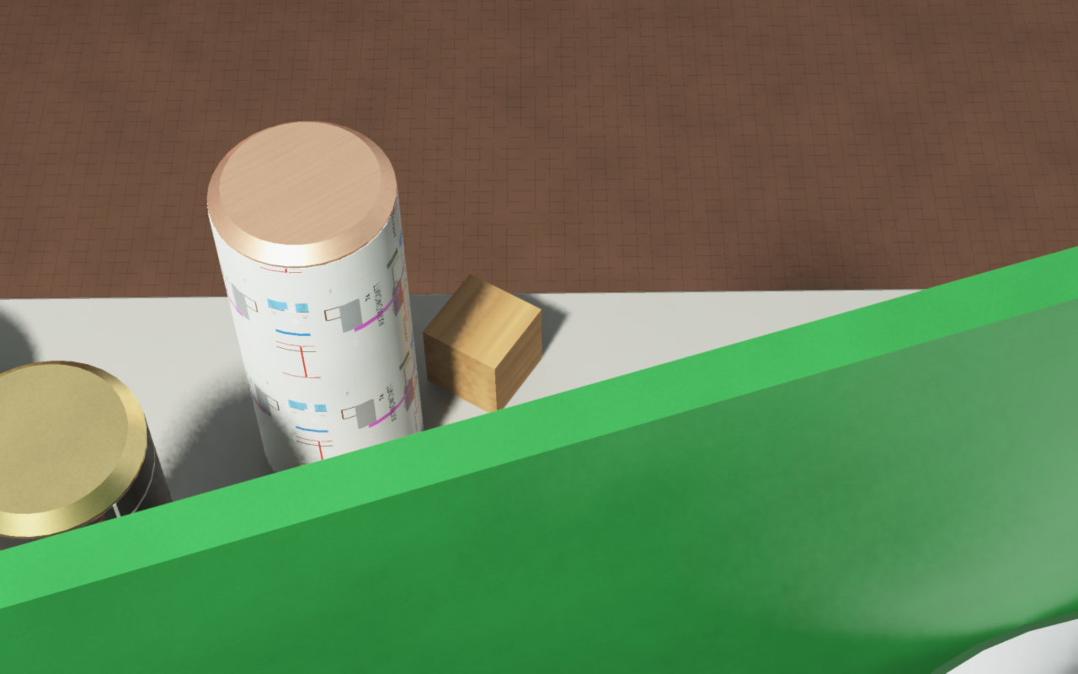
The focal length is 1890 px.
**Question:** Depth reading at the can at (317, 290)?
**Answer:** The range from the camera to the can at (317, 290) is 52cm.

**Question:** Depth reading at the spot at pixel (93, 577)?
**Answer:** The range from the camera to the spot at pixel (93, 577) is 36cm.

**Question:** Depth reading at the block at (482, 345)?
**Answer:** The range from the camera to the block at (482, 345) is 62cm.

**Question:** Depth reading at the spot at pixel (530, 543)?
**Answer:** The range from the camera to the spot at pixel (530, 543) is 40cm.

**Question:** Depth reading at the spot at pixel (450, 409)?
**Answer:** The range from the camera to the spot at pixel (450, 409) is 64cm.

